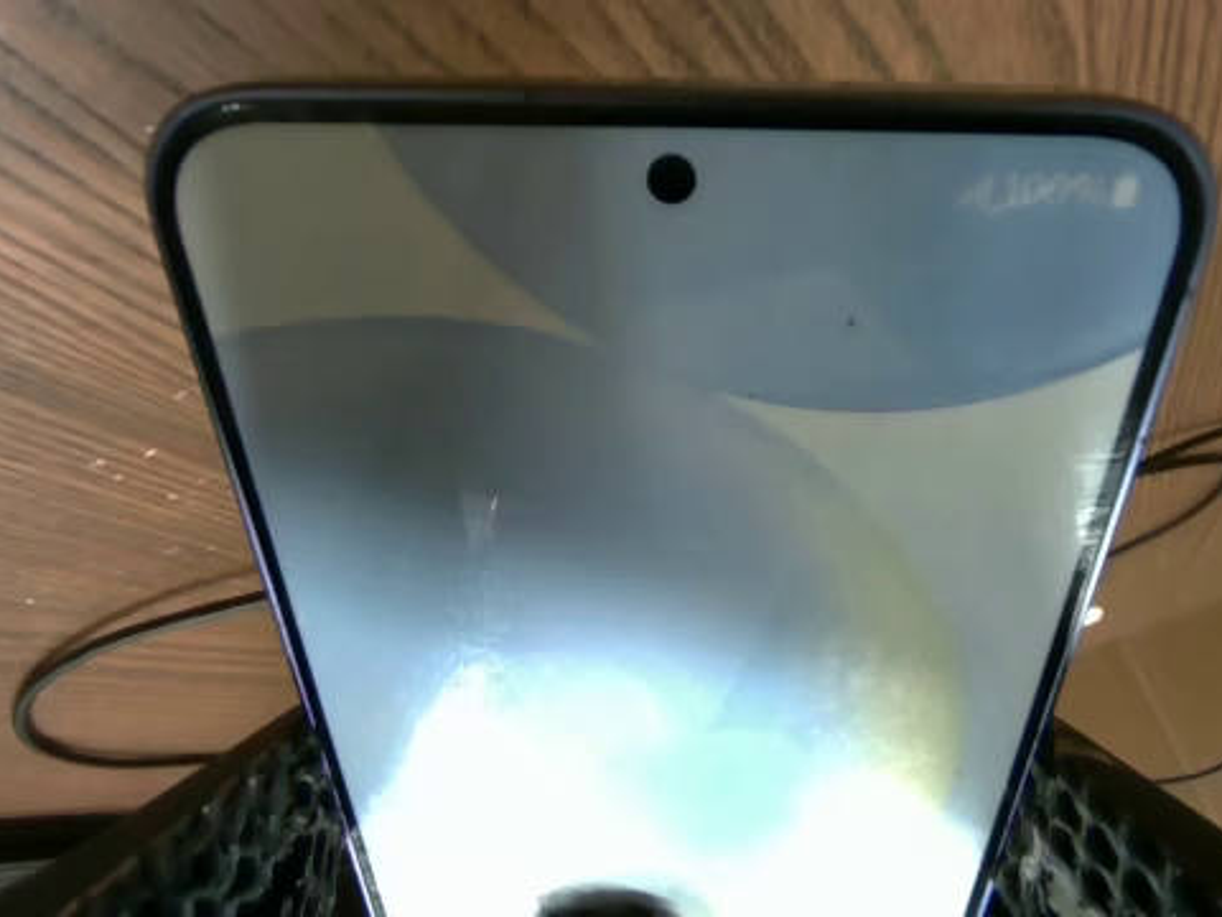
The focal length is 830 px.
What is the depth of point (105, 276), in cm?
13.8
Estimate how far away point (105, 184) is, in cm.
12.4
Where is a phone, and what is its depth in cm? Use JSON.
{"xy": [678, 360], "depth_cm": 6.5}
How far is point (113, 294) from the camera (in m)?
0.142
